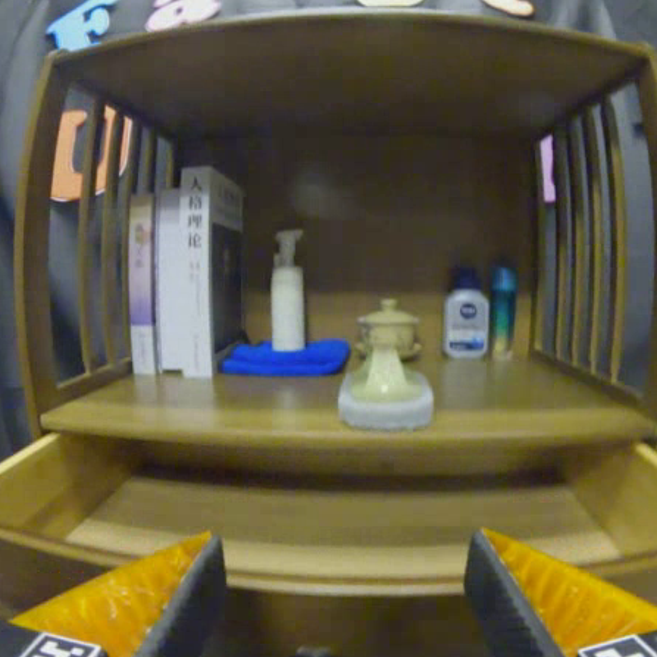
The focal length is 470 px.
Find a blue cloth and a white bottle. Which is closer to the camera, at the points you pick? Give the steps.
Blue cloth: at (319, 359), depth ≈ 54.6 cm
White bottle: at (287, 278), depth ≈ 62.6 cm
Compare the depths: 54.6 < 62.6
Answer: blue cloth
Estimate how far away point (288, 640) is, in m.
0.15
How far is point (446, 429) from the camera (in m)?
0.35
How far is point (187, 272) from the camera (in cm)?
50.0
